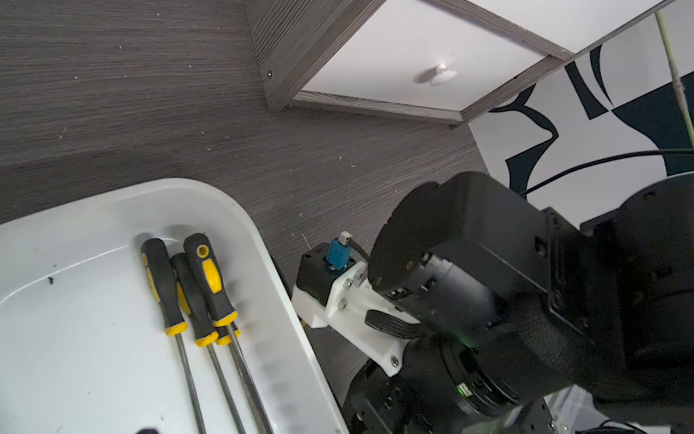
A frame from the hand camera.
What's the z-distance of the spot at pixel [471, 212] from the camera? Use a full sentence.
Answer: Measured from the camera, the spot at pixel [471, 212] is 15.5 cm away.
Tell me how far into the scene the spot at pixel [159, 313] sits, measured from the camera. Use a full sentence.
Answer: The z-distance from the camera to the spot at pixel [159, 313] is 25.1 cm.
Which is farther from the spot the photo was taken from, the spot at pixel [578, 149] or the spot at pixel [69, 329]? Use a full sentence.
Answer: In this photo, of the spot at pixel [578, 149] and the spot at pixel [69, 329], the more distant one is the spot at pixel [578, 149].
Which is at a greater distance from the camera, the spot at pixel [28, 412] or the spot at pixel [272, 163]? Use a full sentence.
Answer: Comparing the spot at pixel [28, 412] with the spot at pixel [272, 163], the object at greater depth is the spot at pixel [272, 163].
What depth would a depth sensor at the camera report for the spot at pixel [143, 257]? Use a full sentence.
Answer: The camera sees the spot at pixel [143, 257] at a depth of 24.5 cm.
